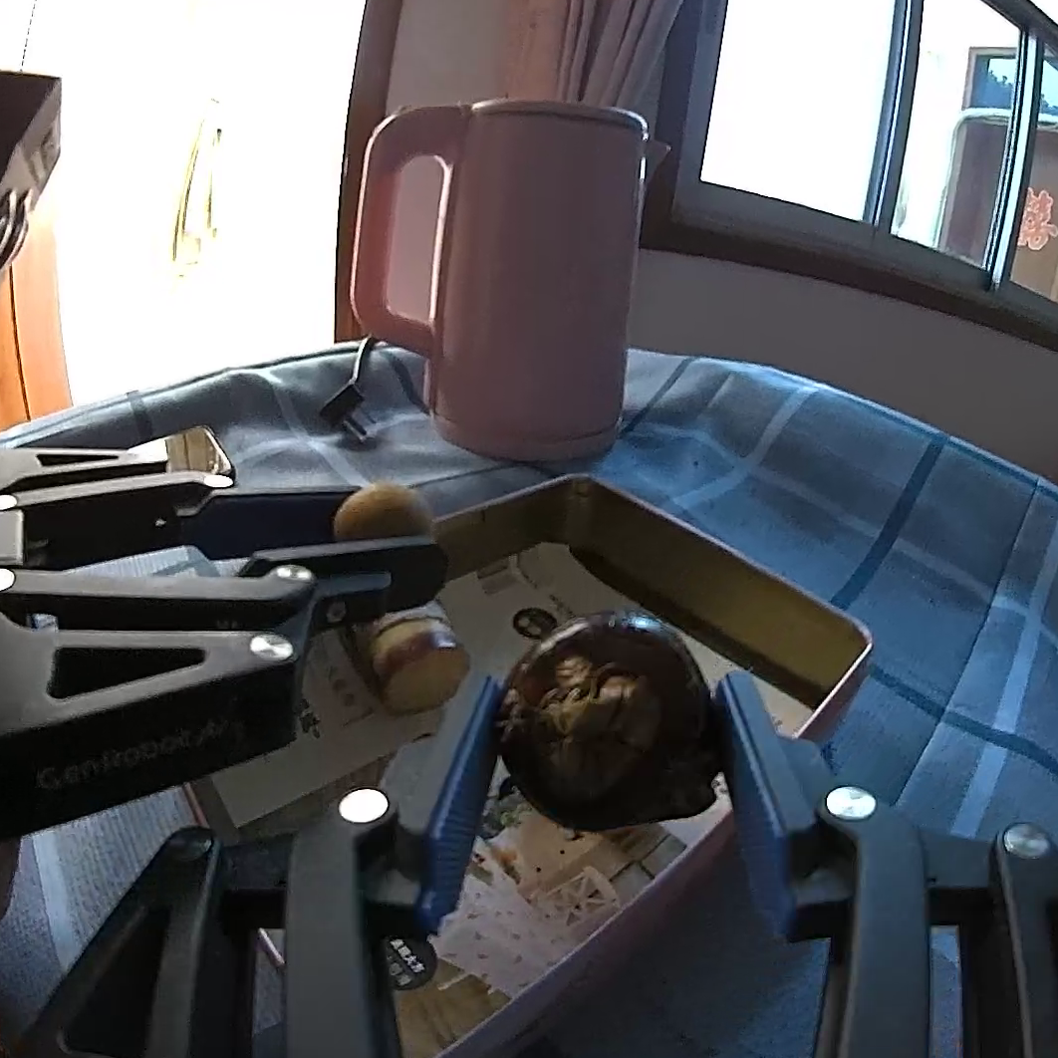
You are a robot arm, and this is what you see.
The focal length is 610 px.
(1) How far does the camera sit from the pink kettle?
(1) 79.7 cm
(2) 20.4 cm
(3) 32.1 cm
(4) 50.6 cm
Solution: 3
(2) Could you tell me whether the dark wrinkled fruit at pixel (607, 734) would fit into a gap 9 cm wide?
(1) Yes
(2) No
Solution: 1
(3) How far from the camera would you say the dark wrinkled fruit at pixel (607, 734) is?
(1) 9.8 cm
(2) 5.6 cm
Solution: 1
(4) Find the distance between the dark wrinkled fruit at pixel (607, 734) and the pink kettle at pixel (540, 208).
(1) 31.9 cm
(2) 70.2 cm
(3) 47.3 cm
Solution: 1
